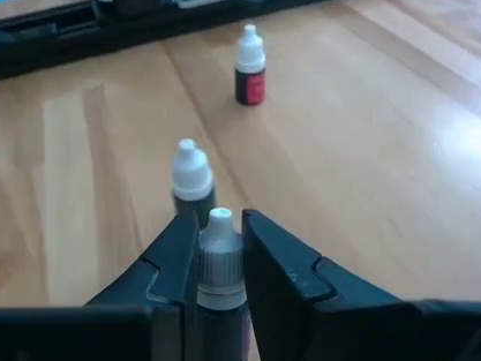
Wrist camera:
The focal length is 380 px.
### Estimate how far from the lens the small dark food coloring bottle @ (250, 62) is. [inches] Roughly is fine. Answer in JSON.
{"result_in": 9}

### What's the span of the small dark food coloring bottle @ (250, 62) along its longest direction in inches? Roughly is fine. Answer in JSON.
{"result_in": 2}

